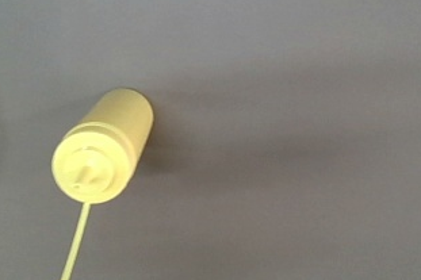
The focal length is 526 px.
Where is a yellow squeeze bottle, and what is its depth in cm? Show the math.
Position in the image: (103, 152)
Edge pixels: (51, 170), (107, 201)
Apparent size = √((107 − 51)² + (201 − 170)²) = 64 px
Real size ≈ 5.0 cm
Depth = focal length × real size ÷ apparent size = 526 × 5.0 ÷ 64 = 41.1 cm
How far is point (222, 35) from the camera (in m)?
0.55
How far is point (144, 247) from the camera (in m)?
0.61
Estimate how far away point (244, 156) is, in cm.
58.4
